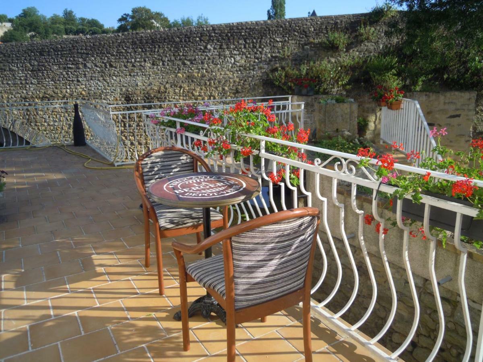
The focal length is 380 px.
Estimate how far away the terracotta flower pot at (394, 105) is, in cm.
696.9
